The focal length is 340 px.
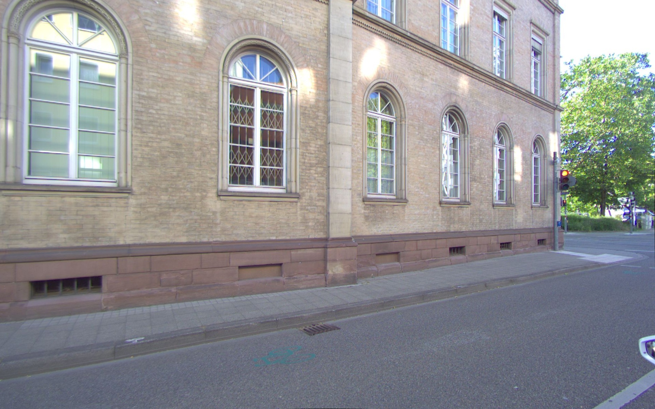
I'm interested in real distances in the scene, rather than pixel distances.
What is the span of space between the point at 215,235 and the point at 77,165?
247cm

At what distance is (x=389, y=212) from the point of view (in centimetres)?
847

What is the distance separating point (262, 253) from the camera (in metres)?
6.22

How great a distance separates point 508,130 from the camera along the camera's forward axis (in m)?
12.4

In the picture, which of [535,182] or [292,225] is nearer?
[292,225]

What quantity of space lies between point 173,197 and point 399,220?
5.38 metres

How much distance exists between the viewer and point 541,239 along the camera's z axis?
14009 mm

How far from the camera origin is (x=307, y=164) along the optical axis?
6.79 m

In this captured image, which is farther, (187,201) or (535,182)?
(535,182)

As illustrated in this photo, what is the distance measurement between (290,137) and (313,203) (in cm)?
136

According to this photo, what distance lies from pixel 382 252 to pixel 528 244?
26.2ft

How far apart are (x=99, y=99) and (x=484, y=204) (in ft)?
35.6

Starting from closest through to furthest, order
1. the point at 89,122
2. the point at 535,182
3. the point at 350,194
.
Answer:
the point at 89,122 → the point at 350,194 → the point at 535,182

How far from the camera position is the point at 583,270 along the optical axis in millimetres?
9299

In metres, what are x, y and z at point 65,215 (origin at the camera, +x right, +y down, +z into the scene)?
(-3.89, 0.13, 4.93)

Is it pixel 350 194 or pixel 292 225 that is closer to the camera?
pixel 292 225

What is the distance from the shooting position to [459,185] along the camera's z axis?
10575mm

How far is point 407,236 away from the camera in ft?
28.6

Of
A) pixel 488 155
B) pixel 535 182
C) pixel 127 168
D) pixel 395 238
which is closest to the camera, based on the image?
pixel 127 168

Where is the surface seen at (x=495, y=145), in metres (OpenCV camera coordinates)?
(6.00, -2.16, 12.19)

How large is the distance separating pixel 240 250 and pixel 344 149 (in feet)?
9.53

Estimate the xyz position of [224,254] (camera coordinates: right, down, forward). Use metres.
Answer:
(-1.86, 0.81, 5.93)

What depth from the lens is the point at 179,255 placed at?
18.3 ft
